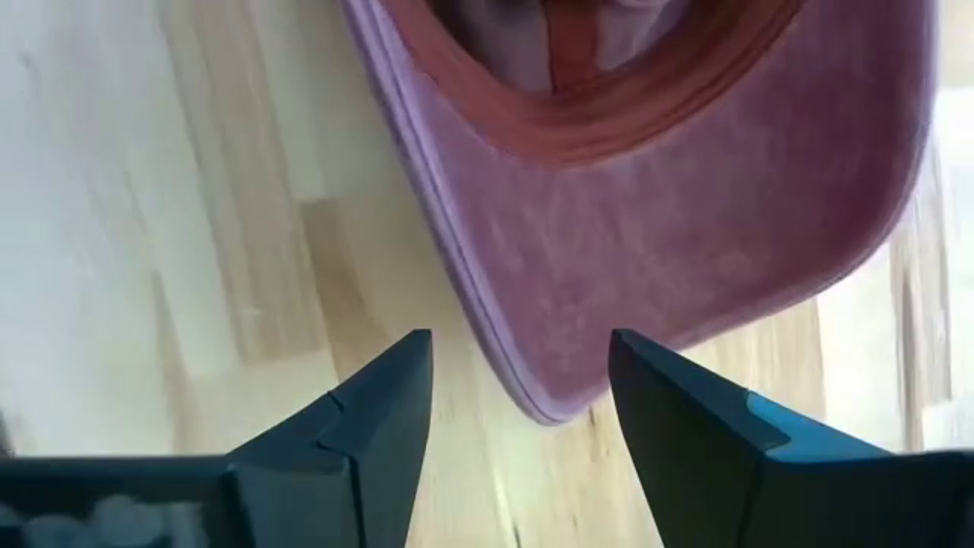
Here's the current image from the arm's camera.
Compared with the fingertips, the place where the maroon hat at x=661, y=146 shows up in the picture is higher.
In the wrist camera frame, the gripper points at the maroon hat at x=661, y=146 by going up.
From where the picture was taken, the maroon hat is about 16 centimeters away.
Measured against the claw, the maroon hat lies right.
